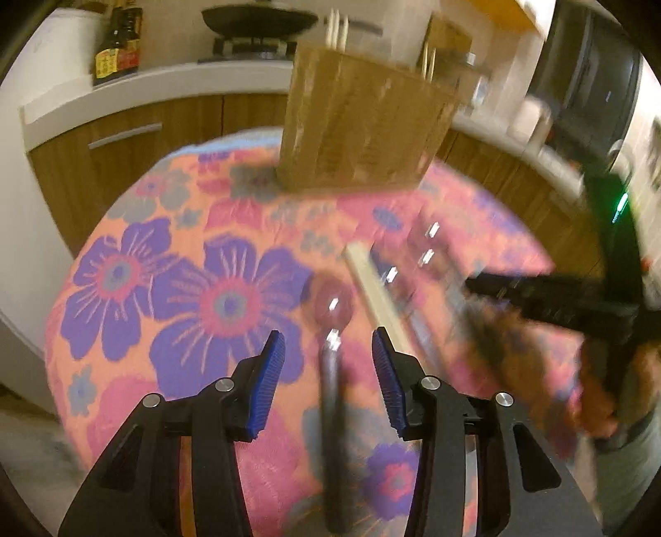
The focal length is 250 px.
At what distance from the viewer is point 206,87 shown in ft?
0.907

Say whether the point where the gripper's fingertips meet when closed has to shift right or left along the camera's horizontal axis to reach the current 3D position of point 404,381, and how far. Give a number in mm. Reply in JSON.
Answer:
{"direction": "right", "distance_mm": 26}

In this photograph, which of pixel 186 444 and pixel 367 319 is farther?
pixel 367 319

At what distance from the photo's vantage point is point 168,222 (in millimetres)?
179

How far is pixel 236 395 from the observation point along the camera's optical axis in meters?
0.072

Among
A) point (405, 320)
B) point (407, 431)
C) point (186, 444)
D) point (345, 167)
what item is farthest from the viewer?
point (345, 167)

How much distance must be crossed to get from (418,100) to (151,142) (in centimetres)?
40.4

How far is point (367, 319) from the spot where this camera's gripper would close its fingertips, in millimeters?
45

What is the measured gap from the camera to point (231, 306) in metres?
0.149

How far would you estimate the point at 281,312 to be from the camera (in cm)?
15.6

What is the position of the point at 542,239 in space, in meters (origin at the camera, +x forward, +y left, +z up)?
(0.753, -0.854, 0.139)

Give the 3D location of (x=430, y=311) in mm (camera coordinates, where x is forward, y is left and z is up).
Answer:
(185, -78, -29)

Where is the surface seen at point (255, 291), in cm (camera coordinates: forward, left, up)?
(16.0, 4.9, -1.2)

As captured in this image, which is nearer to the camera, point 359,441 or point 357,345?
point 359,441

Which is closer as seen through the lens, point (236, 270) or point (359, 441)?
point (359, 441)

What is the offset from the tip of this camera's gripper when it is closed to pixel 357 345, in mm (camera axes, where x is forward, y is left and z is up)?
(23, -17, -9)

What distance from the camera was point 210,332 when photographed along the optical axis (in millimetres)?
135

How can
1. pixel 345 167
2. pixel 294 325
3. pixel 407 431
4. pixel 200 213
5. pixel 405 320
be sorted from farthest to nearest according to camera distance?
1. pixel 345 167
2. pixel 200 213
3. pixel 405 320
4. pixel 294 325
5. pixel 407 431

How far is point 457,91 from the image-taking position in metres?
0.737

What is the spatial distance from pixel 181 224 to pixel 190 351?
0.111 m

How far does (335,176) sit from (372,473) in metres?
0.244

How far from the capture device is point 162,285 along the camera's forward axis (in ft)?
0.471

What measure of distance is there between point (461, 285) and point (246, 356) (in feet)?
0.627

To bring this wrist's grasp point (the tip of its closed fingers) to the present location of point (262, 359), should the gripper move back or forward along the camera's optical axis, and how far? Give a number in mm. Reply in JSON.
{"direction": "back", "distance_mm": 37}

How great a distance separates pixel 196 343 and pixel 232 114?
38.7 centimetres

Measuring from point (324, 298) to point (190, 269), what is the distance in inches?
3.79

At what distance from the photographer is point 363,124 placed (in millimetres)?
200
